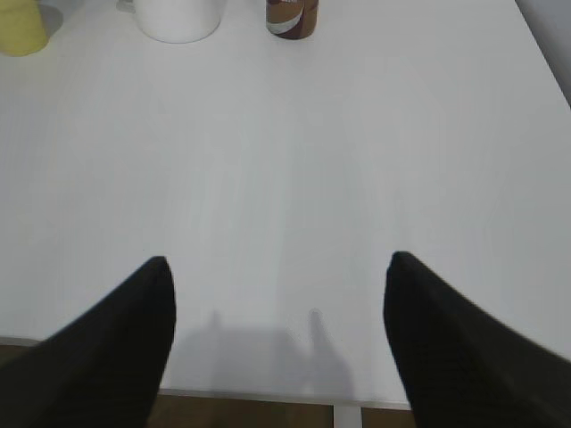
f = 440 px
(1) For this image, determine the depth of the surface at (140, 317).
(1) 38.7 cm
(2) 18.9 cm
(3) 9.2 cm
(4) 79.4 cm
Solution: 3
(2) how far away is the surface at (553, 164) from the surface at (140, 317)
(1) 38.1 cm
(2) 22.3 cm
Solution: 1
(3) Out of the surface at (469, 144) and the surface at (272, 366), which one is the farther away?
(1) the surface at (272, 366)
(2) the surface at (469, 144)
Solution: 2
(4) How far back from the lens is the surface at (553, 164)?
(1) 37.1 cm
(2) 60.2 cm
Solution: 1
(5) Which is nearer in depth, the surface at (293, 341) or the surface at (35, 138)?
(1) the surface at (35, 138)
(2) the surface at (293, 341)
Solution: 2
